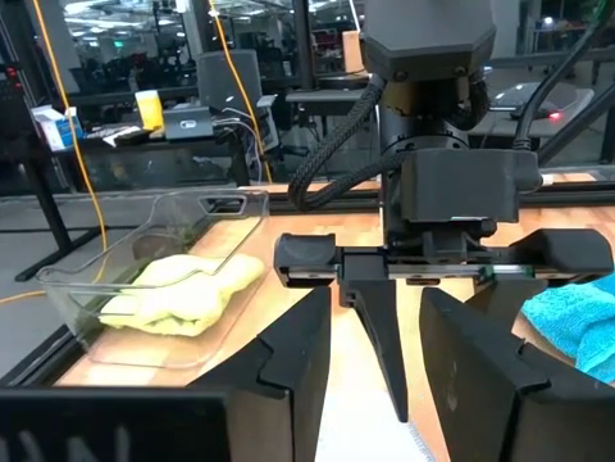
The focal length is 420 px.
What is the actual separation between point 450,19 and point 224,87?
9.609 feet

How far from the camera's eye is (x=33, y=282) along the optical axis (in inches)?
108.03

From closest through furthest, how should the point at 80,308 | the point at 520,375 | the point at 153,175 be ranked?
the point at 520,375 → the point at 80,308 → the point at 153,175

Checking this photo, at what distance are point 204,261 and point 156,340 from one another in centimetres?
10.7

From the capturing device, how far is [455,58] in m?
0.193

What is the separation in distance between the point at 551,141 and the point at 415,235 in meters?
0.546

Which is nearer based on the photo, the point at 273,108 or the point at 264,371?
the point at 264,371

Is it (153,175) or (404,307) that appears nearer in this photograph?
(404,307)

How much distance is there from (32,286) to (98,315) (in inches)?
108.22

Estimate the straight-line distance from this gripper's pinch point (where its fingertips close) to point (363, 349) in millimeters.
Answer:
328

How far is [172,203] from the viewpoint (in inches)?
26.17

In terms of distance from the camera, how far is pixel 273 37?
3.430 m

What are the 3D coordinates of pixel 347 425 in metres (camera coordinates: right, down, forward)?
(0.034, 0.160, 0.338)

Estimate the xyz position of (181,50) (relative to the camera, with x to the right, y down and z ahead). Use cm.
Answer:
(-105.6, -151.8, 359.5)

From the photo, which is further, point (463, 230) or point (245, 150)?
point (245, 150)

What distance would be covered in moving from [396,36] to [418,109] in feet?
0.162

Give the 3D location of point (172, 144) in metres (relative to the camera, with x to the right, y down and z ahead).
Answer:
(-0.680, -0.438, 2.168)

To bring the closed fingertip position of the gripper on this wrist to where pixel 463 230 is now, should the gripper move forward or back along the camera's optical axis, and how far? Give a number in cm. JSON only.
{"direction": "forward", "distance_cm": 11.5}

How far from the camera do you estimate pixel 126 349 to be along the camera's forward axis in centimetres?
46.0

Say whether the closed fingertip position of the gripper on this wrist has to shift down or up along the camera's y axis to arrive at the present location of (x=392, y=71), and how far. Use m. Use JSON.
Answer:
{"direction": "up", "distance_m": 0.099}

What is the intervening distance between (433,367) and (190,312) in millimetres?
363

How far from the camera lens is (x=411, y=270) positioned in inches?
9.49

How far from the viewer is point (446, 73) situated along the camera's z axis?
0.664 ft

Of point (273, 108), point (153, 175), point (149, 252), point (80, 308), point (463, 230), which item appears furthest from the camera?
point (153, 175)

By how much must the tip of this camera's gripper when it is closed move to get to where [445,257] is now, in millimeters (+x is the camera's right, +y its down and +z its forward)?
(58, -6, 118)

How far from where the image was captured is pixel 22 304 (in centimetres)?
245.4

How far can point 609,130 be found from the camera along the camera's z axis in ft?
9.927
